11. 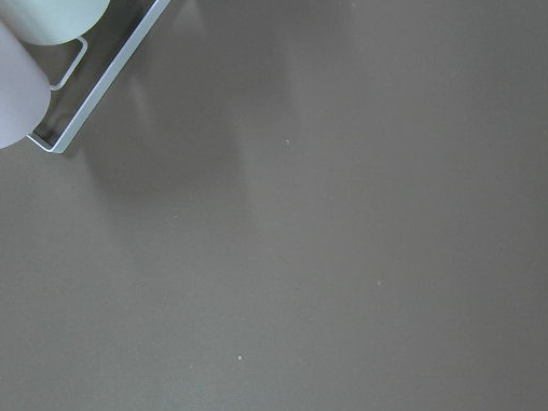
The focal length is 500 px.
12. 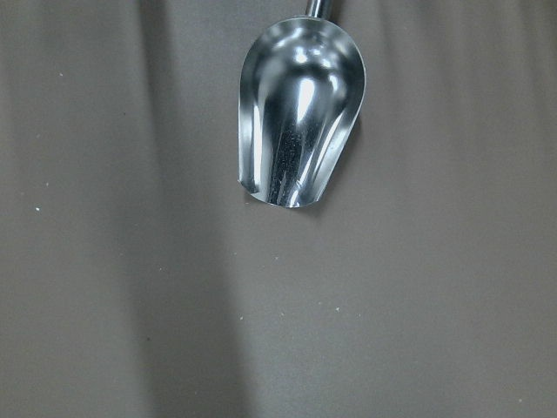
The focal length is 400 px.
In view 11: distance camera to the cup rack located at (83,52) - 0.39 metres.
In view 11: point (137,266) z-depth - 0.39 metres.
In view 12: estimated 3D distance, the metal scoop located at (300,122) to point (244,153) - 0.05 metres.
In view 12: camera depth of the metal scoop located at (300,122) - 0.33 metres.
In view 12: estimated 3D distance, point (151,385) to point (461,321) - 0.28 metres.
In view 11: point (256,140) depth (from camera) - 0.37 metres.
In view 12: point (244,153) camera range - 0.33 metres.
